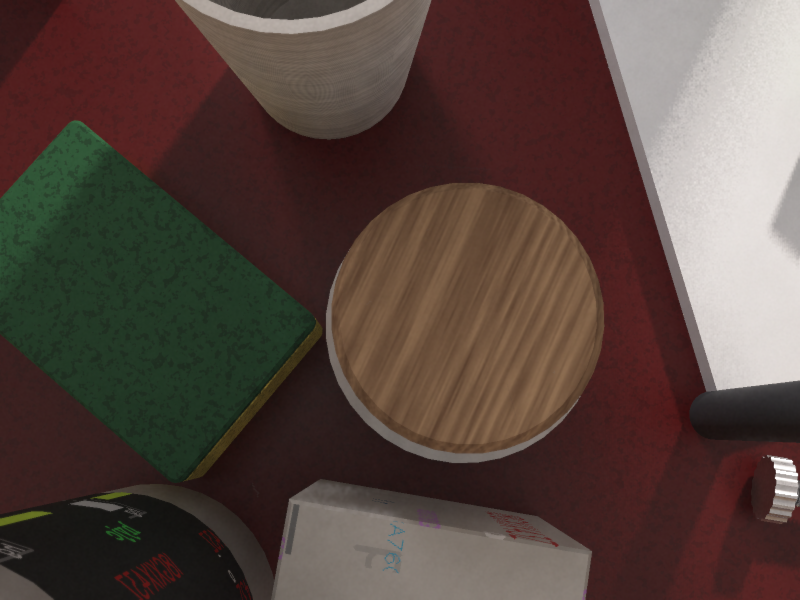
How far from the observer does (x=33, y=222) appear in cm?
27.0

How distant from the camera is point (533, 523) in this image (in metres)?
0.257

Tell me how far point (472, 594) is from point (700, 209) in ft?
0.482

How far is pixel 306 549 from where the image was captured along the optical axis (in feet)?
0.676

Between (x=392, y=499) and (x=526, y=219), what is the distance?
0.303ft

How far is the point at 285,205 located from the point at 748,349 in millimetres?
148

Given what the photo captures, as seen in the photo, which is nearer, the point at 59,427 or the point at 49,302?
the point at 49,302

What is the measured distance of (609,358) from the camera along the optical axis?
0.971ft

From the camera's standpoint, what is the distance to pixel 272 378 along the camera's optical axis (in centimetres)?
27.2

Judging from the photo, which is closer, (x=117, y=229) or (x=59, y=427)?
(x=117, y=229)

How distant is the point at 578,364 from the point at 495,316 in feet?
0.066

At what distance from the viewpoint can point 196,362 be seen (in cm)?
26.5

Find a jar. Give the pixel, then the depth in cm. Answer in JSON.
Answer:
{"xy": [464, 322], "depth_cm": 20.3}

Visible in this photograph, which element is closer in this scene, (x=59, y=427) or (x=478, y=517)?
(x=478, y=517)

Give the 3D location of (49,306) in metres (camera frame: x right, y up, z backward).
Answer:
(-0.098, -0.002, -0.267)

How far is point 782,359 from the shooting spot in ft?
0.938

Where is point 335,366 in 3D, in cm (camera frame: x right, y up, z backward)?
(-1.5, -1.5, -22.1)

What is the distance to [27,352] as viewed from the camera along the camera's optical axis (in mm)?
266
